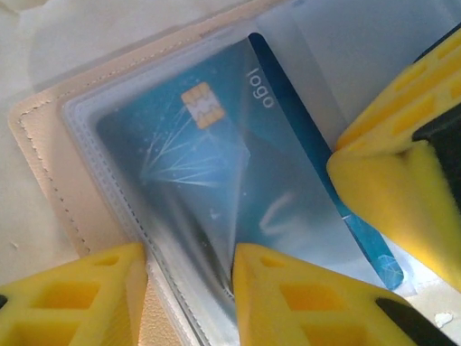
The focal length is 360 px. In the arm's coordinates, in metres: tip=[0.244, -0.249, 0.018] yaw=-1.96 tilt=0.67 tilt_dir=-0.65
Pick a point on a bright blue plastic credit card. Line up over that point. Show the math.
Bright blue plastic credit card: at (201, 156)
Where the gripper would land: (185, 258)
Error right in the picture ≈ 0.003 m
Error up in the picture ≈ 0.028 m
Picture right, in the arm's axes = (cos(yaw), sin(yaw)) = (cos(-1.96), sin(-1.96)) = (-0.379, -0.925)
Picture up, in the arm's axes = (-sin(yaw), cos(yaw)) = (0.925, -0.379)
Move = error right · picture right + error up · picture up = 0.003 · (-0.379, -0.925) + 0.028 · (0.925, -0.379) = (0.025, -0.013) m
Goal = tip + move = (0.244, -0.249) + (0.025, -0.013) = (0.269, -0.262) m
Distance to move = √(0.025² + (-0.013)²) = 0.028 m
Already lined up (within 0.02 m)? 0.028 ≥ 0.02, so no
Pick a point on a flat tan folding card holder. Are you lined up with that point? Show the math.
Flat tan folding card holder: at (38, 138)
Where the gripper would land: (185, 258)
Error right in the picture ≈ -0.042 m
Error up in the picture ≈ 0.033 m
Picture right, in the arm's axes = (cos(yaw), sin(yaw)) = (cos(-1.96), sin(-1.96)) = (-0.379, -0.925)
Picture up, in the arm's axes = (-sin(yaw), cos(yaw)) = (0.925, -0.379)
Move = error right · picture right + error up · picture up = -0.042 · (-0.379, -0.925) + 0.033 · (0.925, -0.379) = (0.046, 0.026) m
Goal = tip + move = (0.244, -0.249) + (0.046, 0.026) = (0.290, -0.223) m
Distance to move = √(0.046² + 0.026²) = 0.053 m
Lined up (within 0.02 m)? 0.053 ≥ 0.02, so no
